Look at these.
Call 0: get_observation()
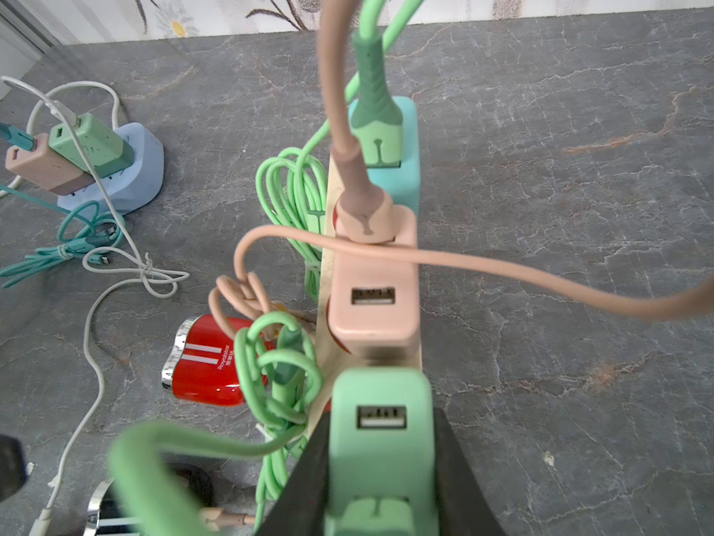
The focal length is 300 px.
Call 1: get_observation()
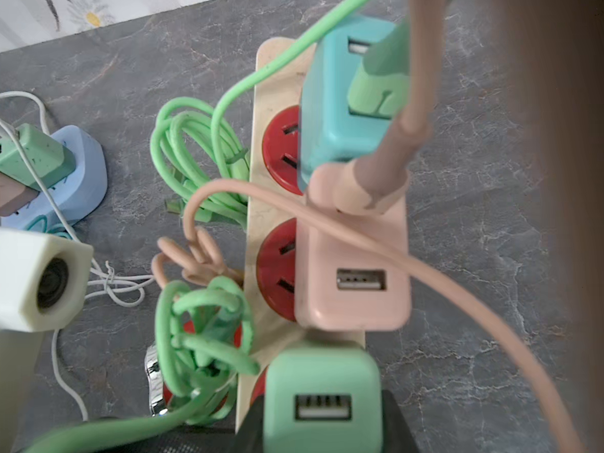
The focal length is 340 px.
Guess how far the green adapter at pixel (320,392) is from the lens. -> 7.1 cm.
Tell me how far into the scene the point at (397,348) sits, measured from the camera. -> 21.2 cm.
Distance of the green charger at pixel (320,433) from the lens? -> 6.9 cm.
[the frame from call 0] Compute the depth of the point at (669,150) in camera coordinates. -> 21.6 cm.
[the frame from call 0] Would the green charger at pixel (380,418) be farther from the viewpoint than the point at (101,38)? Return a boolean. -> False
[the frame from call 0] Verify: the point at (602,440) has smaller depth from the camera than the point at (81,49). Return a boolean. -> True
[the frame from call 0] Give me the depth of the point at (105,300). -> 30.4 cm.
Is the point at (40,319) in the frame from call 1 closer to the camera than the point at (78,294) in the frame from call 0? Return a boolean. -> True
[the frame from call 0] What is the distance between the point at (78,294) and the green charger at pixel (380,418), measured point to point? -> 36.6 cm.
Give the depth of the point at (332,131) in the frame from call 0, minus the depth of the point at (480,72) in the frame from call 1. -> -20.5 cm.
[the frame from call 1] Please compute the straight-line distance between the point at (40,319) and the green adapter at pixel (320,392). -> 9.9 cm.
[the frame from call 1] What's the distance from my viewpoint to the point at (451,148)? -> 25.1 cm.
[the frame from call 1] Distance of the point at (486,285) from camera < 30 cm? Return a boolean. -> True
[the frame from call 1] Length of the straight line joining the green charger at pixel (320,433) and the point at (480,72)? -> 28.8 cm.
